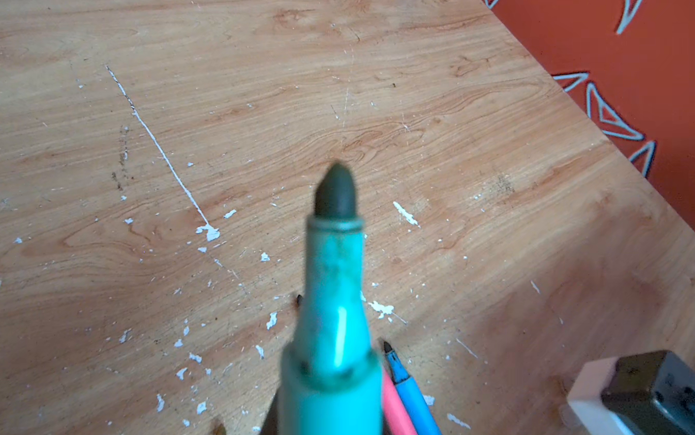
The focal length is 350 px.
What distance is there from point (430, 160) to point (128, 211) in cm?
28.6

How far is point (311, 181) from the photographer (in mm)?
309

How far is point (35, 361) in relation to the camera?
18.8 cm

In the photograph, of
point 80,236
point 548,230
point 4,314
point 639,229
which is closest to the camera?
point 4,314

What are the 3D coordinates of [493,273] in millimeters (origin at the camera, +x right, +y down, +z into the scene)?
(133, 48, 338)

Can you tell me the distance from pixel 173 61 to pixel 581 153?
0.497 metres

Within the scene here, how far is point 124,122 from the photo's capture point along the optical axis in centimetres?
26.9

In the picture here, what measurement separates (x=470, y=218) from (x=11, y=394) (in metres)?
0.365

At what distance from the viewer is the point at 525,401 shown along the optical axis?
292mm

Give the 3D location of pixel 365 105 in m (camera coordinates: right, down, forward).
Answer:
(0.018, -0.114, 0.377)

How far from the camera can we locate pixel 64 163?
0.782 ft

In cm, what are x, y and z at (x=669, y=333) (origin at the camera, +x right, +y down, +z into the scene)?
(31.9, 10.8, 38.3)

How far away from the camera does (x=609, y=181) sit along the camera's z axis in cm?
47.0

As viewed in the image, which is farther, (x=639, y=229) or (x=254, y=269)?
(x=639, y=229)

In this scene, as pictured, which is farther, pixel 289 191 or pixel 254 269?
pixel 289 191

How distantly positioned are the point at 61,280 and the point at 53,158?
9.0 cm

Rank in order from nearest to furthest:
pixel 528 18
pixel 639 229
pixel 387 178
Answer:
pixel 387 178, pixel 639 229, pixel 528 18

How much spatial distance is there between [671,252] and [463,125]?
28.2 cm

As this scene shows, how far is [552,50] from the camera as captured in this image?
61.0 cm

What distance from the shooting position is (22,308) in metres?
0.196

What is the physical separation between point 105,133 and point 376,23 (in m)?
0.349

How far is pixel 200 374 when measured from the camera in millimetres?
217

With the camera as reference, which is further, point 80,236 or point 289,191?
point 289,191
